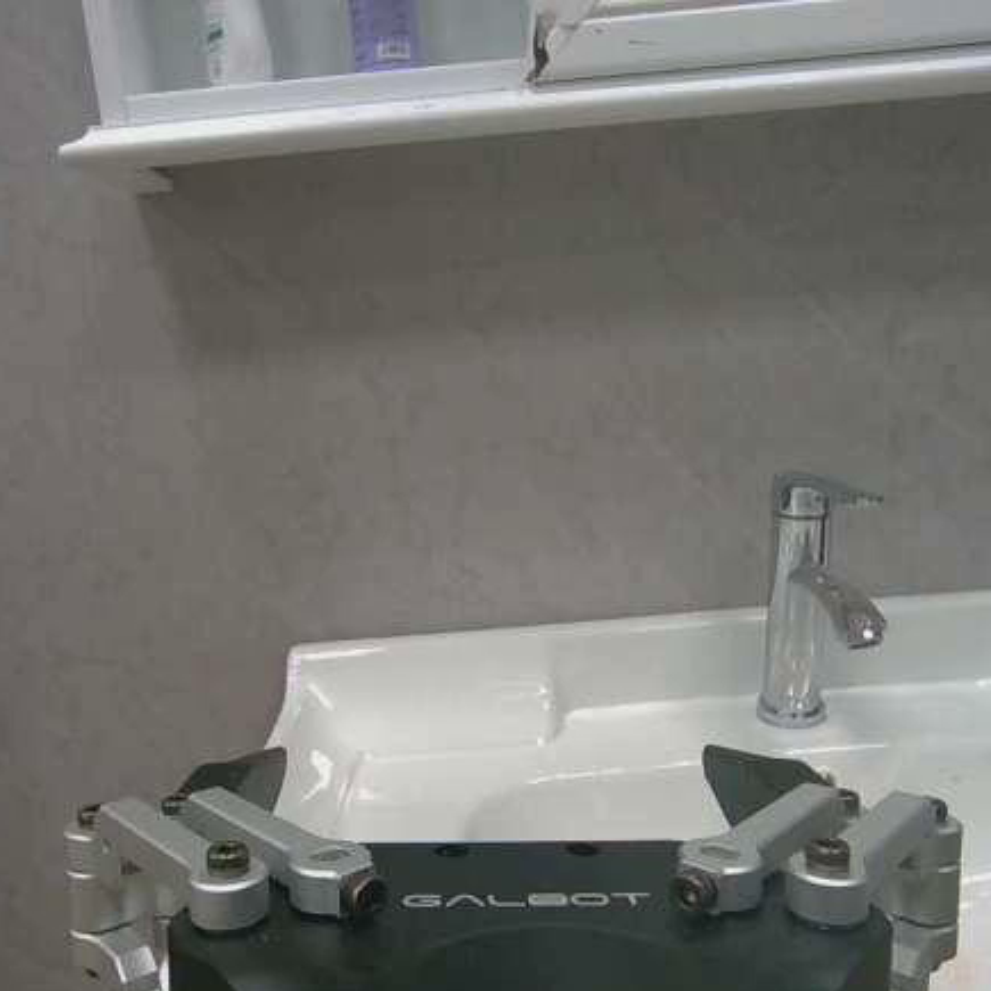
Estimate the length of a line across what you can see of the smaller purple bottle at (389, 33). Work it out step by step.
Actual size ≈ 4.3 cm
Endpoints: (351, 37), (417, 31)
Size in the image = √((417 - 351)² + (37 - 31)²) = 66 px
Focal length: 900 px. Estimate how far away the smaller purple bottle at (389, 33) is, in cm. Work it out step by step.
Distance = focal length × actual size / size in the image = 900 × 4.3 / 66 = 58.6 cm
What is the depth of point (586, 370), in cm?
69.4
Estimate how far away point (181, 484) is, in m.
0.719
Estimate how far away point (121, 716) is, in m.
0.772
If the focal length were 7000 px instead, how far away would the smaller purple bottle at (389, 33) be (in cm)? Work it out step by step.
Distance = focal length × actual size / size in the image = 7000 × 4.3 / 66 = 456.1 cm
